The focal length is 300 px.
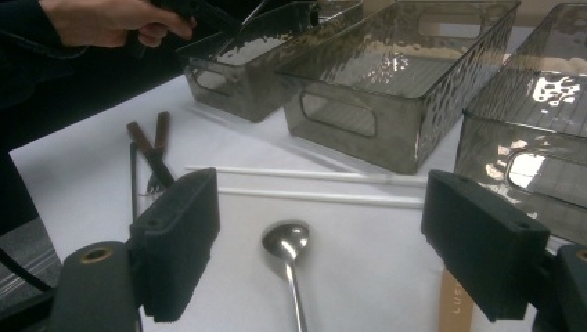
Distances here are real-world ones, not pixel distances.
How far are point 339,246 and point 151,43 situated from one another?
35.0cm

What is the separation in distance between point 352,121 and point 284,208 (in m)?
0.100

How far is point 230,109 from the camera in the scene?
40.7 centimetres

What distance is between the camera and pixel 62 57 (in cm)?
34.8

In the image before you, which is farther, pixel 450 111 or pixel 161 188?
pixel 161 188

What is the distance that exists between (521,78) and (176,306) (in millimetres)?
355

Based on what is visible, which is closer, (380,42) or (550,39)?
(550,39)

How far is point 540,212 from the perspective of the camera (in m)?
0.193

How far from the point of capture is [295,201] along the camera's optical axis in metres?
0.265

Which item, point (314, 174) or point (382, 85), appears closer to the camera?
point (314, 174)

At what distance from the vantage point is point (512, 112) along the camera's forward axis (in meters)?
0.304

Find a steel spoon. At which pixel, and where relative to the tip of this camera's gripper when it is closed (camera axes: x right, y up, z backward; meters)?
(285, 244), offset (-0.014, -0.052, -0.115)

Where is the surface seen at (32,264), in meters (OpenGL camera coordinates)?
(-1.004, -0.381, -1.153)

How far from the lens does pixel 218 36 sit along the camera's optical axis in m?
0.460

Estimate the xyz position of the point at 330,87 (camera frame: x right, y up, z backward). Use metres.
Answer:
(0.032, 0.068, -0.262)

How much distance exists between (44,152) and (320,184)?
39.6 centimetres

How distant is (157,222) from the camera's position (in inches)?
2.59

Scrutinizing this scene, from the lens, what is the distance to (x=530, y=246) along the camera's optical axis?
0.212ft
